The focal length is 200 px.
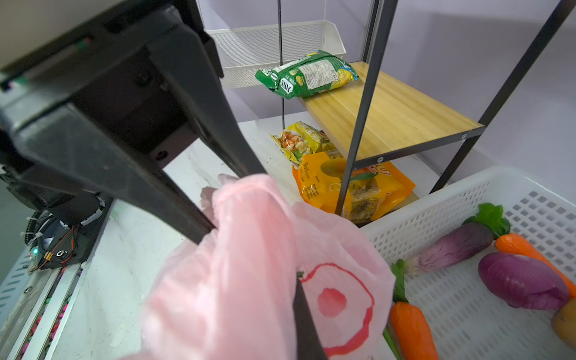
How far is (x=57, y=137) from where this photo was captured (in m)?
0.07

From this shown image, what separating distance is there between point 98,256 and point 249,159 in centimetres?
42.8

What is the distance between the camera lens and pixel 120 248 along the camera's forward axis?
36.1 cm

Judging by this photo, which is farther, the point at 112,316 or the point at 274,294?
the point at 112,316

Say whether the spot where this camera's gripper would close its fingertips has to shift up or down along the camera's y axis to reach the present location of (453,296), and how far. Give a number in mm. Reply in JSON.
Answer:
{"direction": "down", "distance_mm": 111}

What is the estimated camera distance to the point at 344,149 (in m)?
0.25

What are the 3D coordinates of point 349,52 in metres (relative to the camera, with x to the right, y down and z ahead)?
(0.207, -0.363, 0.639)

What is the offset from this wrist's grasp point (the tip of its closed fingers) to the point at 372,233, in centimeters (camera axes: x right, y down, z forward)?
(11.0, 1.8, 15.6)

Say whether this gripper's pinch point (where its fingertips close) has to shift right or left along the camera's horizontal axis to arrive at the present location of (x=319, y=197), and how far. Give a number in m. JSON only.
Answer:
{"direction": "right", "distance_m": 0.059}

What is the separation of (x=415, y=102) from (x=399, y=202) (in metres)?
0.16

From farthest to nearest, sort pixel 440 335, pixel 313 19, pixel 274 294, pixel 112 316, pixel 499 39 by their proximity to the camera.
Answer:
1. pixel 313 19
2. pixel 499 39
3. pixel 112 316
4. pixel 440 335
5. pixel 274 294

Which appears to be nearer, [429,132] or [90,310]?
[429,132]

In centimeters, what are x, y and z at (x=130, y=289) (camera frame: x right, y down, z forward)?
(-23.8, 16.8, 31.3)

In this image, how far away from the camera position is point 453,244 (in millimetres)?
300

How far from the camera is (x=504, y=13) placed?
0.33m

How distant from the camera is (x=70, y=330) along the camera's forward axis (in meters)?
0.28

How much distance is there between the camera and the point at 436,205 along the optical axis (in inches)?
11.05

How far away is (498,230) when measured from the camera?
314mm

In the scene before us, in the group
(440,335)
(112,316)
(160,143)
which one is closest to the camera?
(160,143)

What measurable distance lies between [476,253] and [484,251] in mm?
30

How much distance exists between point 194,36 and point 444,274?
403 mm

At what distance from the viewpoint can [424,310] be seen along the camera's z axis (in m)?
0.27

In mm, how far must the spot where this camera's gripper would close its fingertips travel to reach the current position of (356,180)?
279

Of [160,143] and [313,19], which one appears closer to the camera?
[160,143]

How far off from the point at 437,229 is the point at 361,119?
243 mm

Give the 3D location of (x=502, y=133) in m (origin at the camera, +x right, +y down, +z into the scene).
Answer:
(0.387, -0.068, 0.357)

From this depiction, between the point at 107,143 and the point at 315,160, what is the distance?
0.34 metres
